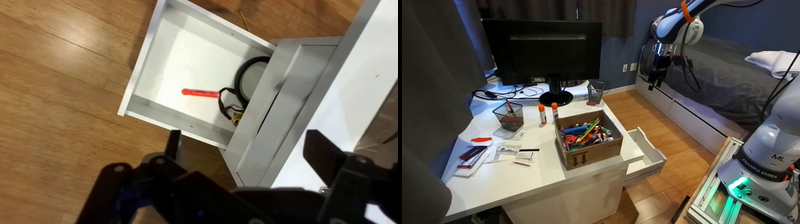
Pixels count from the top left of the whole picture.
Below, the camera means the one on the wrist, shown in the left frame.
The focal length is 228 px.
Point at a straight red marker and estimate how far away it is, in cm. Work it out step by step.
Pixel: (200, 93)
Edge pixels: (181, 91), (219, 95)
Size in pixels = sqrt((219 - 181)**2 + (95 - 91)**2) = 38 px
Physical size ~ 12.2 cm
Depth = focal length * physical size / size in pixels = 228 * 12.2 / 38 = 73.2 cm
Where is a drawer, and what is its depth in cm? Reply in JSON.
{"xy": [186, 68], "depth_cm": 70.4}
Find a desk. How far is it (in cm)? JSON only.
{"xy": [348, 112], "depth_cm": 36.5}
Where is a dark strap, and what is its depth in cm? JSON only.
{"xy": [222, 107], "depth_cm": 74.5}
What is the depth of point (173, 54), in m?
0.685
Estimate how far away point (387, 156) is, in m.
0.334
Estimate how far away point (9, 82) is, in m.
0.953
